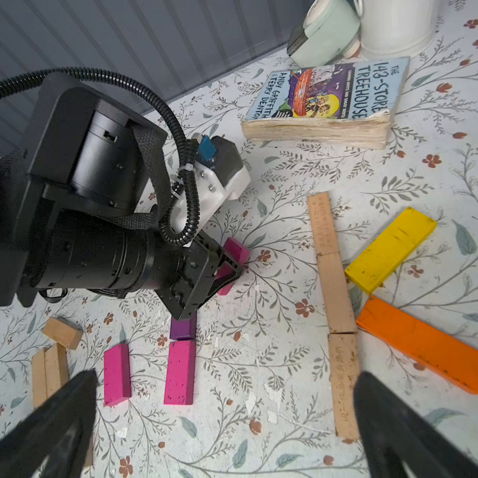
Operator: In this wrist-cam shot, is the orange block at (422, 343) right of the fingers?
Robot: Yes
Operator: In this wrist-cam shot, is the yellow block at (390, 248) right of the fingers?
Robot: Yes
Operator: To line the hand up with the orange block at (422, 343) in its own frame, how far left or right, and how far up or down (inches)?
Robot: Right 6.3 in, down 3.4 in
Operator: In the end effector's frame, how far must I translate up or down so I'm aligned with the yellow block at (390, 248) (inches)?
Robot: Down 1.6 in
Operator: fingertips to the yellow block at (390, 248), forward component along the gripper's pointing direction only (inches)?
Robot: About 6.6 in
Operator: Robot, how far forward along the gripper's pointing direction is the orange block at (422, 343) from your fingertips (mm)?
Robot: About 99 mm
